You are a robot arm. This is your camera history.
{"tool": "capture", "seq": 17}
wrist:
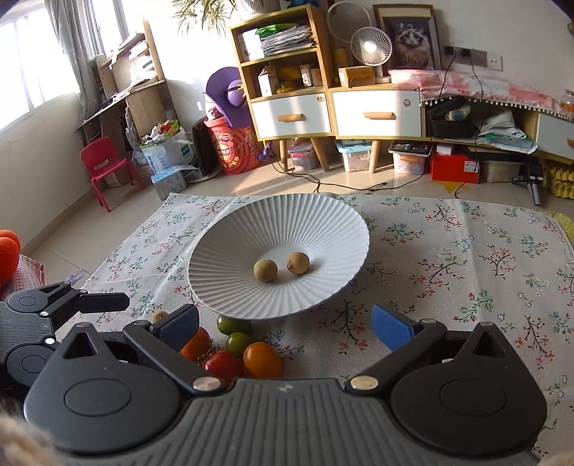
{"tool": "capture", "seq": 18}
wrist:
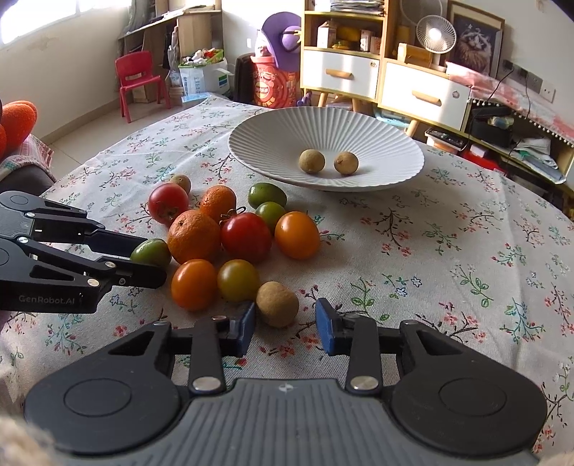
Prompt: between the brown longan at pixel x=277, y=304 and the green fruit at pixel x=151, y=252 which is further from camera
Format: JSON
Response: {"result": "green fruit"}

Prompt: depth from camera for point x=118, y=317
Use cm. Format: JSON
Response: {"result_cm": 15.8}

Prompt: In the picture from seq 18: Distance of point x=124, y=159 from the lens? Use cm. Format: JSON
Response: {"result_cm": 32.9}

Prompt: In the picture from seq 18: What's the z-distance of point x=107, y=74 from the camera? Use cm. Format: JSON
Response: {"result_cm": 158.0}

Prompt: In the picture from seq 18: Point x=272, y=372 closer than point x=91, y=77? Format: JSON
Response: {"result": true}

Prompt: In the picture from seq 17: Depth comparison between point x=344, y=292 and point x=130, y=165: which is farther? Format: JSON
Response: {"result": "point x=130, y=165"}

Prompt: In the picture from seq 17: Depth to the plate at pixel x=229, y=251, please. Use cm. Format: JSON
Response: {"result_cm": 33.1}

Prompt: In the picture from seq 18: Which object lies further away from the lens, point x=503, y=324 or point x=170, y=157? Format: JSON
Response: {"result": "point x=170, y=157"}

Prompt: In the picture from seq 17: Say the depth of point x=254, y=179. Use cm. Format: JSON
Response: {"result_cm": 131.8}

